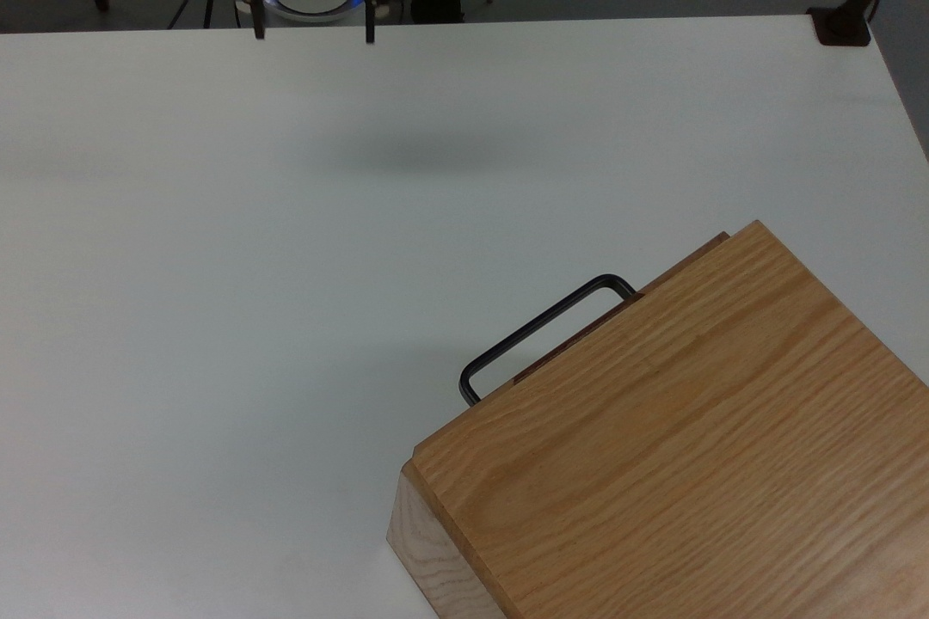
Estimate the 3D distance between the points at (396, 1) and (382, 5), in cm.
1.5
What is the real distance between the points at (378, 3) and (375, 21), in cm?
2.4
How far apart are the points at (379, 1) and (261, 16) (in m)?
0.102
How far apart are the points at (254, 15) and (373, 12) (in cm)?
9.8
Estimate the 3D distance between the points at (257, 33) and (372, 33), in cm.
9.7
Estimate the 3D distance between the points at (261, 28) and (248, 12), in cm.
1.7
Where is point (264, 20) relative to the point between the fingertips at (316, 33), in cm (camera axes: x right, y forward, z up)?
-4.3, -0.8, 0.8
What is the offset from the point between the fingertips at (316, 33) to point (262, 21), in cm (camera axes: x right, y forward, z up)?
-4.4, -1.3, 0.5
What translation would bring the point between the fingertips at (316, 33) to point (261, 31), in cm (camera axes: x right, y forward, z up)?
-4.5, -1.1, -0.3
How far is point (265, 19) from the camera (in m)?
0.652
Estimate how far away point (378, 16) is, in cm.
62.7
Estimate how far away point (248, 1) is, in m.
0.616
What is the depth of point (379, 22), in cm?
63.2
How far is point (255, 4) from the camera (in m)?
0.619
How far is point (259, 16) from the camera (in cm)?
63.0
